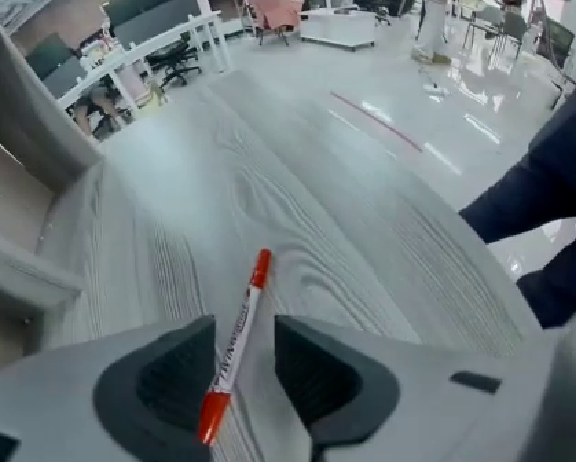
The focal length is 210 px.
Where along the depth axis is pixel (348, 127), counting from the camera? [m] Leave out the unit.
0.213
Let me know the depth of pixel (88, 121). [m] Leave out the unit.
1.549
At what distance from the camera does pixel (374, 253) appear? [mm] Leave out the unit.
144
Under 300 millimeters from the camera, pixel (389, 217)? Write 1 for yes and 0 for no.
1
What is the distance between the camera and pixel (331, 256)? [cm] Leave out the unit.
14.5
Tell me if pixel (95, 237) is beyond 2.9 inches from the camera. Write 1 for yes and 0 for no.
1
